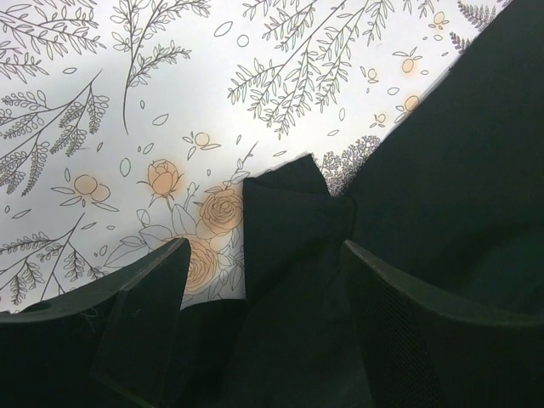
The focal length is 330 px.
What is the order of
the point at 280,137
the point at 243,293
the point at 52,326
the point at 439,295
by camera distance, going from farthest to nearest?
the point at 243,293 > the point at 280,137 > the point at 439,295 > the point at 52,326

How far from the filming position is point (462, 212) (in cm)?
24.4

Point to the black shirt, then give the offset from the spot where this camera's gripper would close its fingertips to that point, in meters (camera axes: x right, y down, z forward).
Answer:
(459, 153), offset (0.138, -0.056, 0.084)

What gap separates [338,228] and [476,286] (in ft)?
0.391

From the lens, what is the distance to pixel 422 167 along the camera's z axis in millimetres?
227

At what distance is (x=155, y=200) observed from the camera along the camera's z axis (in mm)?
183

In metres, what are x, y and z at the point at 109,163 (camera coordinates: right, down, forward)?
(-0.080, -0.022, 0.169)

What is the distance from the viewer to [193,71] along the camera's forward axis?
16.8 centimetres

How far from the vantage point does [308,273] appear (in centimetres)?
21.4

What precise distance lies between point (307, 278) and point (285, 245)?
0.087ft

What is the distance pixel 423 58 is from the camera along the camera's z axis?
8.23 inches

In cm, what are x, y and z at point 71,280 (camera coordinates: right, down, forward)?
(-10.6, 4.0, 18.2)

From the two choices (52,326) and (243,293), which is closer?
(52,326)

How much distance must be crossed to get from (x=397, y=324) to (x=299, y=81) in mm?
145

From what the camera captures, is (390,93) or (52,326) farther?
(390,93)

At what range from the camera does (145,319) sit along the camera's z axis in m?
0.099

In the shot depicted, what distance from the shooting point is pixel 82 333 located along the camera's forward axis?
6.5 cm

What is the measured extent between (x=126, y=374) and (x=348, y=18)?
19.8 cm
